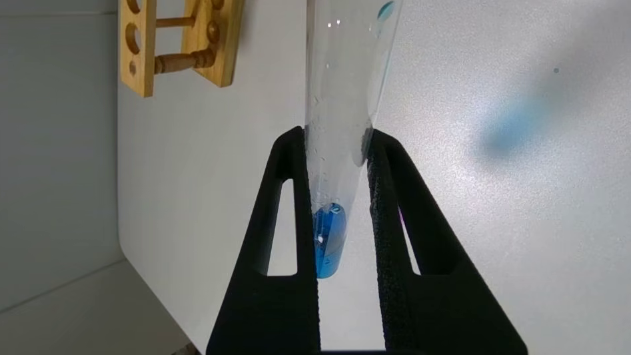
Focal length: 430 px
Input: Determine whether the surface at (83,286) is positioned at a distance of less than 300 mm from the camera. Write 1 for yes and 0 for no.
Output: 0
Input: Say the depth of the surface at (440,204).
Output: Maybe 278 mm.
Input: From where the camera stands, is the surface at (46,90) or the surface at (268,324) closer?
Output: the surface at (268,324)
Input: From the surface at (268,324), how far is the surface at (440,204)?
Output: Straight line: 221 mm.
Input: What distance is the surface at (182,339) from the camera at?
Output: Maybe 1012 mm.
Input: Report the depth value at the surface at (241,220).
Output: About 438 mm from the camera.
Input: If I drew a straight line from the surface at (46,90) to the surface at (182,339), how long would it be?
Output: About 709 mm, straight-line.
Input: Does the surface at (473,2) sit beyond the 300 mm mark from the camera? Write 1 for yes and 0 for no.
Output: 0
